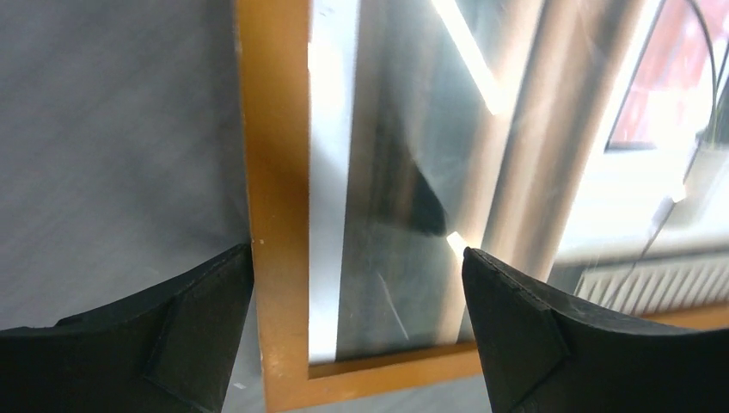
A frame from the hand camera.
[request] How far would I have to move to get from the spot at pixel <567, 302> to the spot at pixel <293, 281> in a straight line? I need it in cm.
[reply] around 10.1 centimeters
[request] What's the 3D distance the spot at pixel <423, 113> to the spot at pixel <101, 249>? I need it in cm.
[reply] around 12.6 centimeters
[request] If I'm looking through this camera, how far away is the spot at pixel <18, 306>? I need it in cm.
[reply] around 13.5 centimeters
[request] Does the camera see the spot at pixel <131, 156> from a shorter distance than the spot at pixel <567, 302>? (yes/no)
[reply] no
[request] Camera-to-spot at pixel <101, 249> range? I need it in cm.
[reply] around 13.2 centimeters
